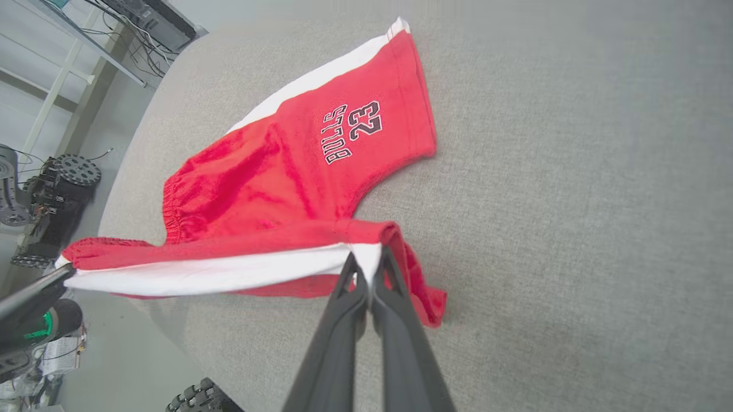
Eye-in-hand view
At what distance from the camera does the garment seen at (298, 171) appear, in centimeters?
Approx. 25.7 cm

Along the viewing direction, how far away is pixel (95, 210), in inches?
Approx. 51.4 in

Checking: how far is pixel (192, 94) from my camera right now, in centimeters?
Approx. 44.5 cm

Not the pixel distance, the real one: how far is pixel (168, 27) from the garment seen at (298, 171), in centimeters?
Approx. 154.4 cm

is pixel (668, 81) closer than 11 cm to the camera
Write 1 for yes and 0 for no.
0

